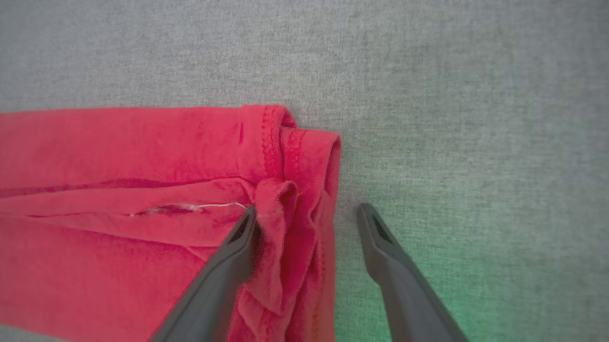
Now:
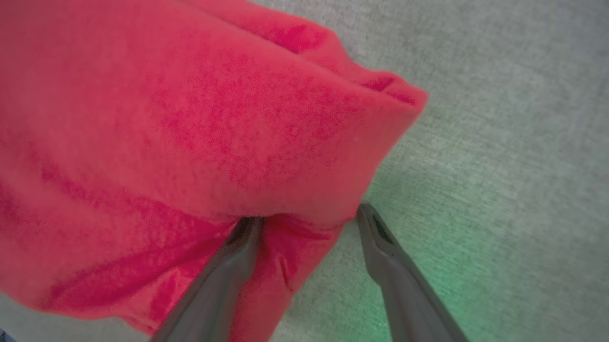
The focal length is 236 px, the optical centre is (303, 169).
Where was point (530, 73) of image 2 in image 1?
[307, 55]
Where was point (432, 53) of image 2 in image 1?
[234, 73]
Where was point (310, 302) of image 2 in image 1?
hidden
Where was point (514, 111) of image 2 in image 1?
[304, 86]
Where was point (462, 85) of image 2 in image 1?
[261, 84]
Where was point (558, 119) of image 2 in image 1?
[341, 76]
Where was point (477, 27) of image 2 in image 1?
[260, 43]
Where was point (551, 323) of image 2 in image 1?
[424, 249]
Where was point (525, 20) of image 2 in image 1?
[292, 22]
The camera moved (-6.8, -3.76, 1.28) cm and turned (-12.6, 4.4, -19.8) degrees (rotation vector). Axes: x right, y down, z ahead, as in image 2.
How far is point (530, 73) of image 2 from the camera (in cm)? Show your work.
In image 1: (307, 55)
Lens distortion: too large to triangulate
Depth ≈ 8.3 cm
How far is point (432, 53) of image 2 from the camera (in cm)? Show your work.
In image 1: (234, 73)
Lens distortion: small
Corrected for the turn = (234, 73) rotated by (12.6, -4.4, 19.8) degrees = (256, -22)
Parallax in x = 256 - 432 = -176 px
Pixels from centre = 256 - 303 = -47 px
Depth = (focal length * move right - pixels from centre * move ahead) / parallax = (236 * (-6.8) - (-47) * 1.28) / (-176) = (-1604.8 - (-60.16)) / (-176) = -1544.64 / (-176) = 8.8 cm
